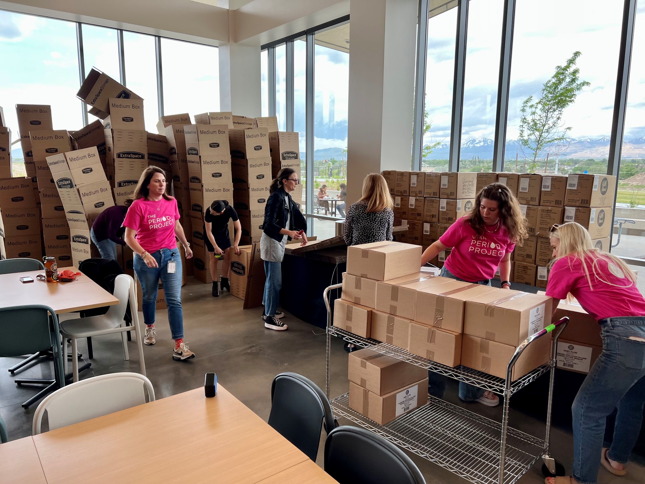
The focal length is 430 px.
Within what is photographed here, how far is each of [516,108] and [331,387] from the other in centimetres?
348

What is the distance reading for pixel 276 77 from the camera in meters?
8.30

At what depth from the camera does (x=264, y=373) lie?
347 centimetres

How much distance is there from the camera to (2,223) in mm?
5863

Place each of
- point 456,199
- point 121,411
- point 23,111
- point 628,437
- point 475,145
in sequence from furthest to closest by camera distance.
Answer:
1. point 23,111
2. point 475,145
3. point 456,199
4. point 628,437
5. point 121,411

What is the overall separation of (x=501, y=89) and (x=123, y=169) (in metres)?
4.86

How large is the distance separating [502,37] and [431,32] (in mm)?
1064

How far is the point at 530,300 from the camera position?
2.11m

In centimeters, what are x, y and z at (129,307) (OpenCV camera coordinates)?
(-163, 55, 366)

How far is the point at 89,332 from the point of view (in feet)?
9.98

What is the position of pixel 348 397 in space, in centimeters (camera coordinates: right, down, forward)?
(17, 103, 289)

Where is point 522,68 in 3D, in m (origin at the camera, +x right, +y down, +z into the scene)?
(2.09, -1.81, 4.54)

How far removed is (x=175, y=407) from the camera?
5.47 ft

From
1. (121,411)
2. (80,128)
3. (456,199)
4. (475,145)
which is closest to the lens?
(121,411)

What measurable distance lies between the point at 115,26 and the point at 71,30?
65 centimetres

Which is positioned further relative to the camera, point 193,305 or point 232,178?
point 232,178

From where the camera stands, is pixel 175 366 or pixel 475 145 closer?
pixel 175 366

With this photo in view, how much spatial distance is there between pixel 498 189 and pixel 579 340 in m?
0.99

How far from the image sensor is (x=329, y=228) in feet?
23.9

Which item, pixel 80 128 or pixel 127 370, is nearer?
pixel 127 370

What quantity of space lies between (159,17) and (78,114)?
209 cm

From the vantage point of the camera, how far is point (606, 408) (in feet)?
6.66

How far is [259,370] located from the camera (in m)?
3.51
